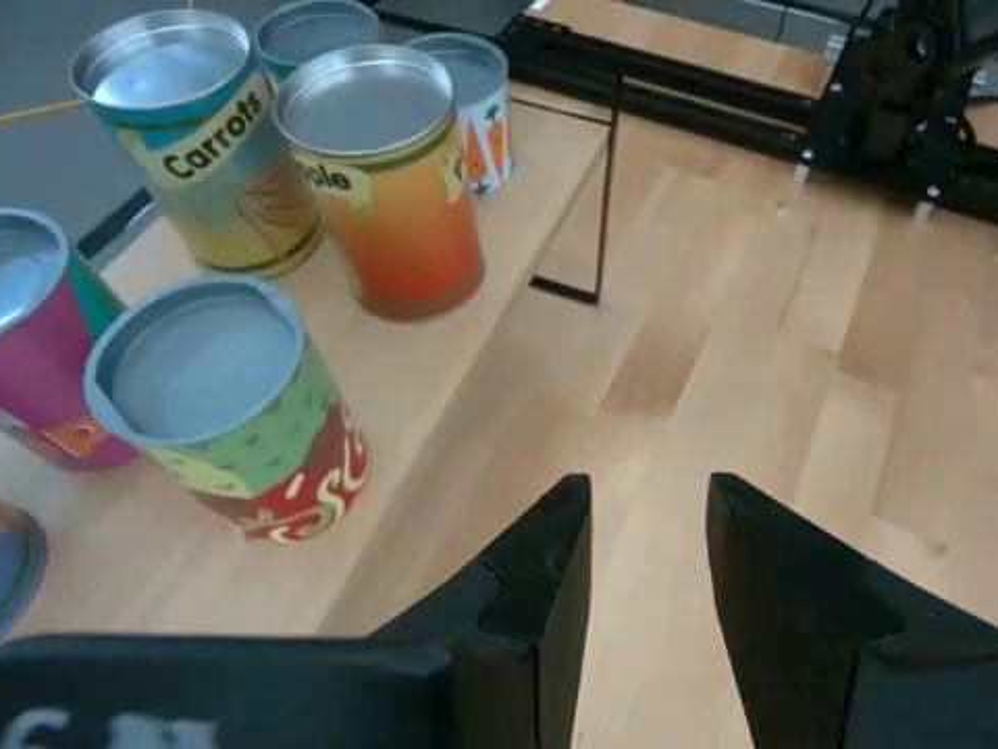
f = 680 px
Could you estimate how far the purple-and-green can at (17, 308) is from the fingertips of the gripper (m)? 0.229
